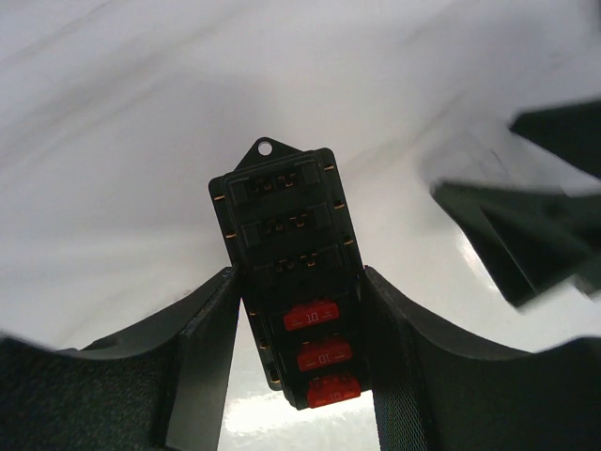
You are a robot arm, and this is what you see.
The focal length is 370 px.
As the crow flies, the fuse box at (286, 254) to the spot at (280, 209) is 17 millimetres.
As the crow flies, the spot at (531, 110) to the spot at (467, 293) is 123 millimetres.
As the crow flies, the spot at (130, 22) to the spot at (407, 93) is 170 millimetres.
